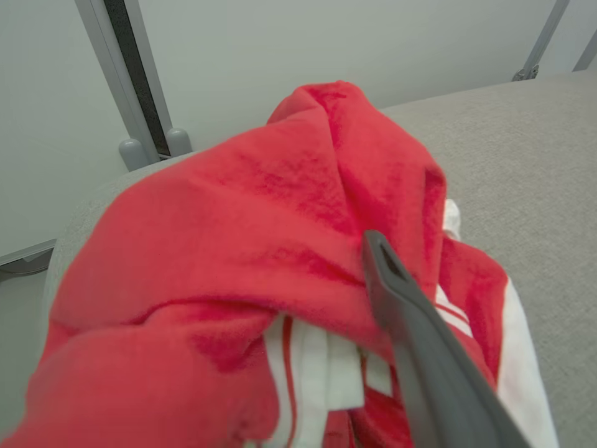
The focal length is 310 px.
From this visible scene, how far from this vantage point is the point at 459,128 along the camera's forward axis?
0.344 meters

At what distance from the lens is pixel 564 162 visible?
0.954 ft

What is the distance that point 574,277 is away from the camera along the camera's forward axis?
0.198m

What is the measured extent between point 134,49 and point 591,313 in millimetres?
592

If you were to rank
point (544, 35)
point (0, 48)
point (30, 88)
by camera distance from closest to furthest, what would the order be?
1. point (0, 48)
2. point (30, 88)
3. point (544, 35)

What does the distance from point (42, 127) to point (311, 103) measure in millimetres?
495

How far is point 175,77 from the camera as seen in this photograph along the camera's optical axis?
0.493 meters

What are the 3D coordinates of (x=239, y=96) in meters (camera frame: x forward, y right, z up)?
(0.568, -0.112, 0.240)

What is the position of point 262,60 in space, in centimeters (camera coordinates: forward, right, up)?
(53.8, -6.5, 29.2)

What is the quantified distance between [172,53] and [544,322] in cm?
55.6

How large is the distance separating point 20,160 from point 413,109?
1.932 ft

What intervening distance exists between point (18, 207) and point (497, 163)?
2.319 feet

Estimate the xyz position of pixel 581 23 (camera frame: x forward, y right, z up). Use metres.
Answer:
(0.695, 0.709, 0.501)

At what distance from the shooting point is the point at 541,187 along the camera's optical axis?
0.263 m

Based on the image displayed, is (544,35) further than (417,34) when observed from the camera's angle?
Yes

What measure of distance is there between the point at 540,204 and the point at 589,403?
0.158 m

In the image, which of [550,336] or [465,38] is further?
[465,38]

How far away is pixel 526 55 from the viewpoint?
34.09 inches

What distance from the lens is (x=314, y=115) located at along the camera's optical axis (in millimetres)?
142

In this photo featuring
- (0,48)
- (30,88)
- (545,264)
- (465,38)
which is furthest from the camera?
(465,38)

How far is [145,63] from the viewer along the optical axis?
1.507 ft

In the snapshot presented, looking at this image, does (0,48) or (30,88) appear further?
(30,88)

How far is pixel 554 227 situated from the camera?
0.229 metres
